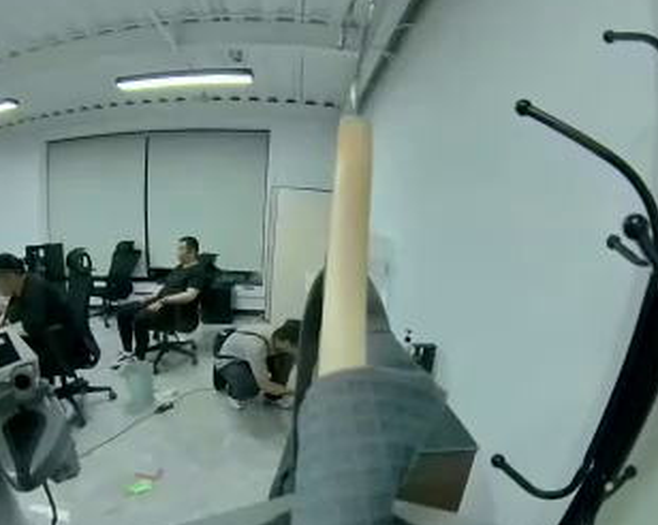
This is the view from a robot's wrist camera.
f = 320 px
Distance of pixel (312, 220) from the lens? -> 4.01 m
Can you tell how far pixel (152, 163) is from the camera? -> 4.41 m
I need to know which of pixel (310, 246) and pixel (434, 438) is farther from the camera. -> Pixel (310, 246)
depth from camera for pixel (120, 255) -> 4.21 m
